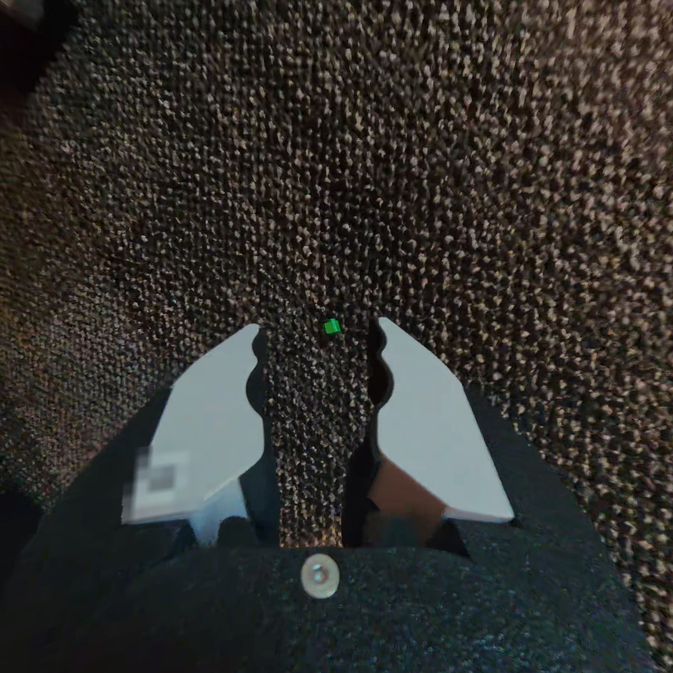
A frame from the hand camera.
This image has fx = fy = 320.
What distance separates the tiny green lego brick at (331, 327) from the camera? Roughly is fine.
19 centimeters
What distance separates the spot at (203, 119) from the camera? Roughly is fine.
22 centimeters
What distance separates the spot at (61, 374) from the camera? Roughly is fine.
27 centimeters
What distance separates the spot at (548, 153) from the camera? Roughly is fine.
17 centimeters
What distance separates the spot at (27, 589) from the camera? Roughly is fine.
5 centimeters
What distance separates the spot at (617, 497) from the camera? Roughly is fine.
16 centimeters
